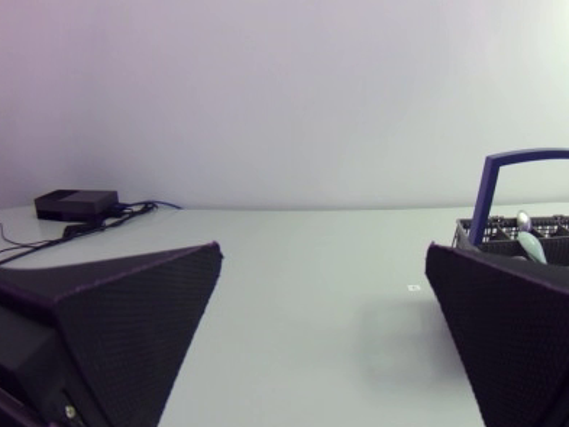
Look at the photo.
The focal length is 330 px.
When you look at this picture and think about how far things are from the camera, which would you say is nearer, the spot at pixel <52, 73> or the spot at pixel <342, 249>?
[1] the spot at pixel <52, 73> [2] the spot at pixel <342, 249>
2
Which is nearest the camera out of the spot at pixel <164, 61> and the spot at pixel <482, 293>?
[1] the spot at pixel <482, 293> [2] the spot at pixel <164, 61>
1
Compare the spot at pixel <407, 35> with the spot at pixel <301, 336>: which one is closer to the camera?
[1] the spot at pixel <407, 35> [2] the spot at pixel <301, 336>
2
